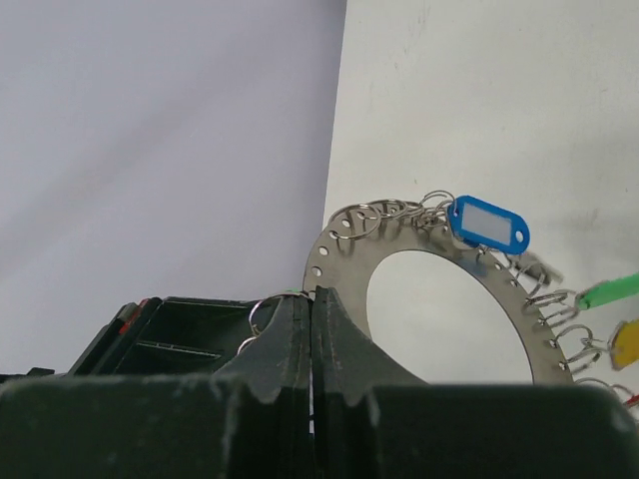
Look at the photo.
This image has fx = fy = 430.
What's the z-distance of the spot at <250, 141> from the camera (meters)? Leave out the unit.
0.774
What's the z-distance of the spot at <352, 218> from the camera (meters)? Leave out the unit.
0.187
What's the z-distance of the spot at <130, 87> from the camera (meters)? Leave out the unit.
0.699
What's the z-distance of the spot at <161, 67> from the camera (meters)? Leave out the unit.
0.714
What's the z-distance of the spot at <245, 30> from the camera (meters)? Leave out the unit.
0.757
